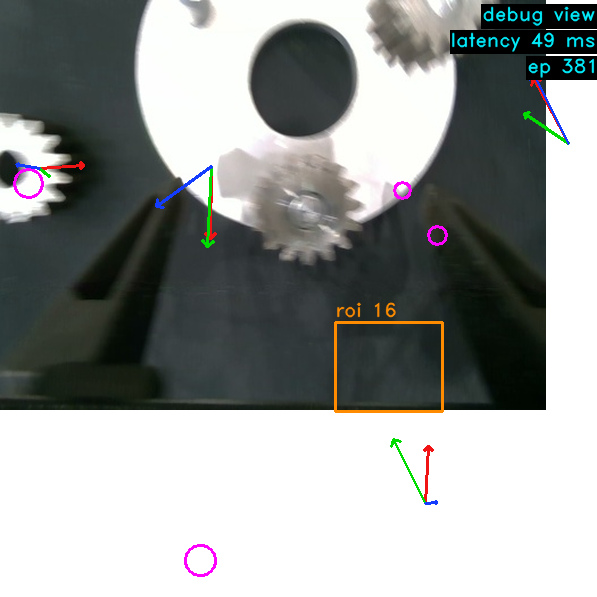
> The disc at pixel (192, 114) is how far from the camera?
Maybe 16.2 centimetres.
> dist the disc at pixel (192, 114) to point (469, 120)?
Estimated: 13.1 centimetres.
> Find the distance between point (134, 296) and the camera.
About 8.4 centimetres from the camera.
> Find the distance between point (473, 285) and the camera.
Point (473, 285) sits about 9.5 centimetres away.
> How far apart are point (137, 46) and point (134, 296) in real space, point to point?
Around 12.2 centimetres.
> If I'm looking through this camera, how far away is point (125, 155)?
16.7 centimetres, roughly.
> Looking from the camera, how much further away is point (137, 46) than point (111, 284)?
It's 7.7 centimetres deeper.
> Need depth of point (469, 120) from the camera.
I'd say 17.8 centimetres.
